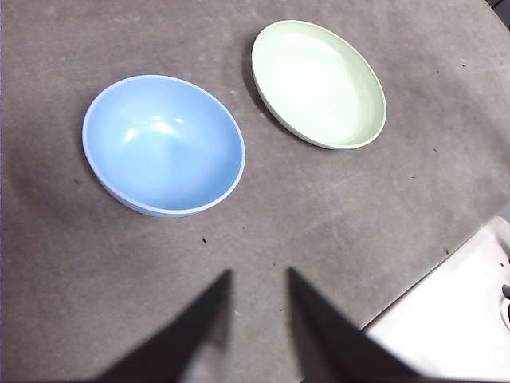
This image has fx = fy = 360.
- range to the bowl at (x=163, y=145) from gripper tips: 0.26 m
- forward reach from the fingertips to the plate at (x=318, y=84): 0.41 m
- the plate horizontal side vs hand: right
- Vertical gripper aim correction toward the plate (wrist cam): up
